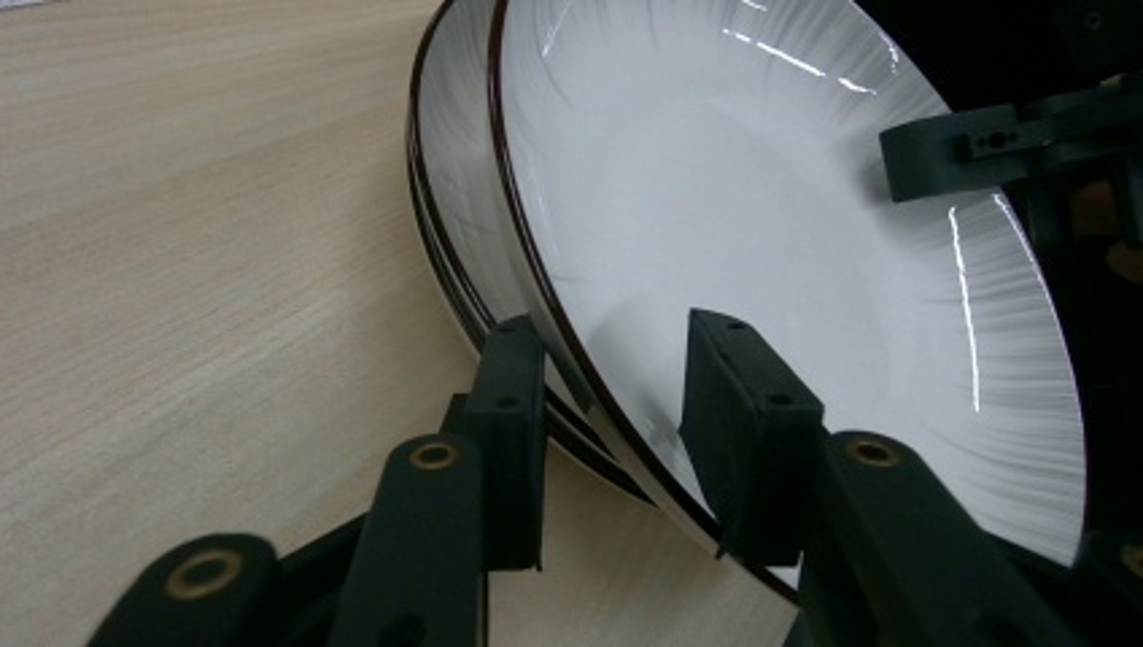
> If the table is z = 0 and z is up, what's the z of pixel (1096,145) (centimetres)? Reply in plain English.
Its height is 9.2 cm.
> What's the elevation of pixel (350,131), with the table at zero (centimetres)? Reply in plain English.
It's 0.0 cm up.
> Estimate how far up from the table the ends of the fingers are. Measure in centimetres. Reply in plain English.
The drop is 5.0 cm.
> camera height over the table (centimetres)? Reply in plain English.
The camera is at 14.0 cm.
